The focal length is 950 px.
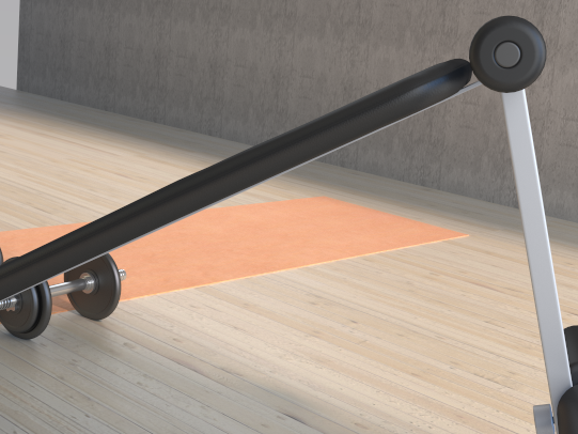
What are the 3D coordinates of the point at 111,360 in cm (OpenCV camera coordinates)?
(-36, 29, 195)

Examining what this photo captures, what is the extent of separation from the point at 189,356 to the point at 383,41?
9.06ft

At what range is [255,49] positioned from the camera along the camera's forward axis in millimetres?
5052

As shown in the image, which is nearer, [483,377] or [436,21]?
[483,377]

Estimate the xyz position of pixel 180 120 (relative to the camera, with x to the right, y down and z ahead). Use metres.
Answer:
(-0.63, -0.56, 5.54)

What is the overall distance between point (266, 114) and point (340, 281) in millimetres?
2492

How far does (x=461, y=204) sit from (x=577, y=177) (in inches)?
19.5

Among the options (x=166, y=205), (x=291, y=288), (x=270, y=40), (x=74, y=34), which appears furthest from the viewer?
(x=74, y=34)

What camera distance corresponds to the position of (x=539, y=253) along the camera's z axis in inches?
47.7

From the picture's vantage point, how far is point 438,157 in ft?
14.1

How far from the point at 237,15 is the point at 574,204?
7.23ft

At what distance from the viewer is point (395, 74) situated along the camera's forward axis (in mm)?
4409

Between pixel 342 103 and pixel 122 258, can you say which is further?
pixel 342 103

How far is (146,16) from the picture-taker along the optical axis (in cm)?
567

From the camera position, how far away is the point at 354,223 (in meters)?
3.42

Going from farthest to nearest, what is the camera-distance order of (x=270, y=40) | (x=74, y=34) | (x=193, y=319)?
(x=74, y=34) > (x=270, y=40) > (x=193, y=319)

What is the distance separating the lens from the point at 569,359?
4.32 ft

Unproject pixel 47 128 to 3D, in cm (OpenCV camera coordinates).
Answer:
(-126, -46, 505)

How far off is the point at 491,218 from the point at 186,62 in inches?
93.5

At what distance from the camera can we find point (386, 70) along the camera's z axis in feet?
14.6

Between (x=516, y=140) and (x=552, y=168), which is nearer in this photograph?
(x=516, y=140)

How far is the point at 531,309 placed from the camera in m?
2.56

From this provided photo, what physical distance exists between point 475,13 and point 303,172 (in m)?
1.07
